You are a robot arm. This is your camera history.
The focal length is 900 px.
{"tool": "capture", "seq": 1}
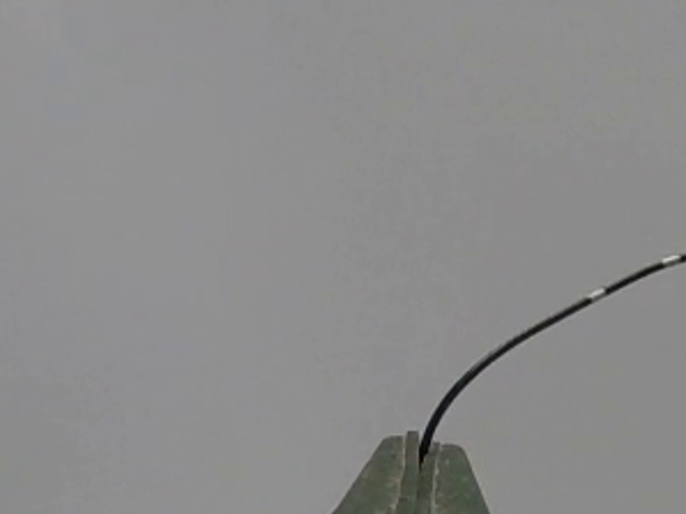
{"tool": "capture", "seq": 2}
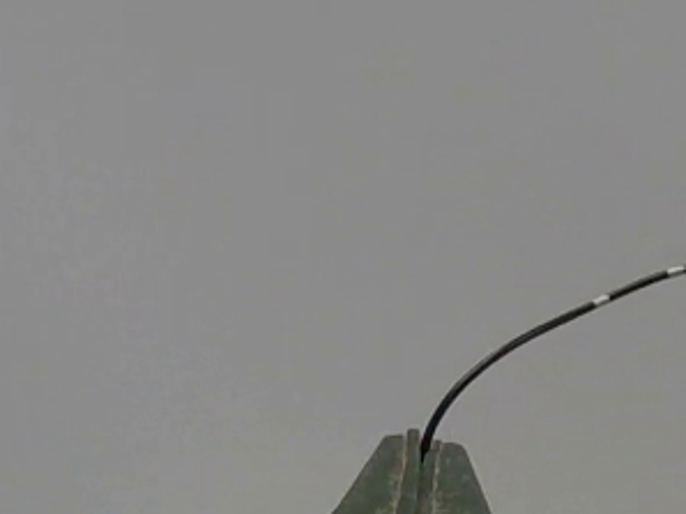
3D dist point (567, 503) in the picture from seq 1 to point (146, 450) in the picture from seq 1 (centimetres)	36.3
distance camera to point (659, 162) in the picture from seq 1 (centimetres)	71.8
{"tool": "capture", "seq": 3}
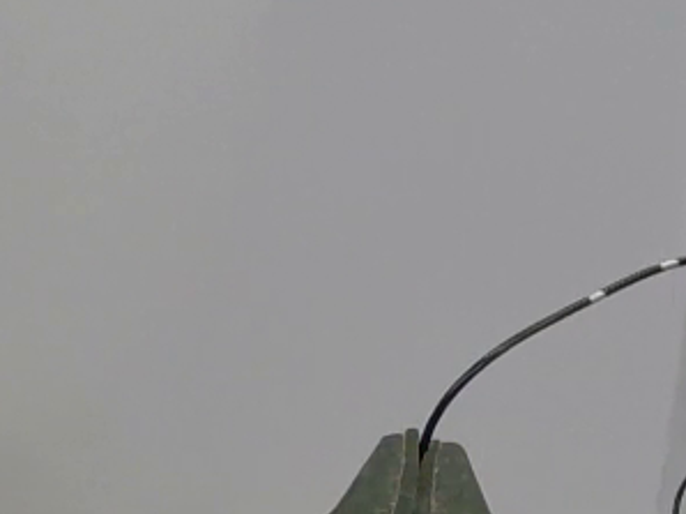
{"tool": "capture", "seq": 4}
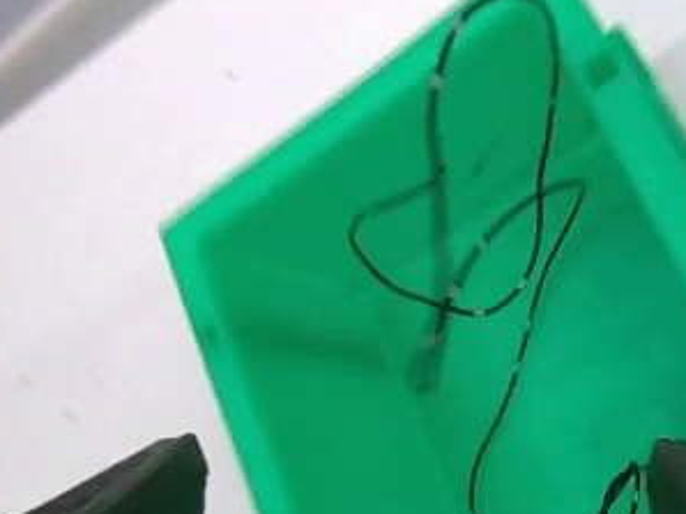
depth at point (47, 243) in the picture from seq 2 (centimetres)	61.8
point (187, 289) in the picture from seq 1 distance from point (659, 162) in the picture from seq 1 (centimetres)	39.1
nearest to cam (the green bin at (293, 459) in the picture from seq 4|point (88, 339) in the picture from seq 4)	green bin at (293, 459) in the picture from seq 4
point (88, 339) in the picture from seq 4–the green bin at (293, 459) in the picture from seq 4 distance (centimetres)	17.5
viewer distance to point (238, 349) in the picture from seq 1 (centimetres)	73.8
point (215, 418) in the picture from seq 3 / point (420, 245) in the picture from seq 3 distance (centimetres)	11.5
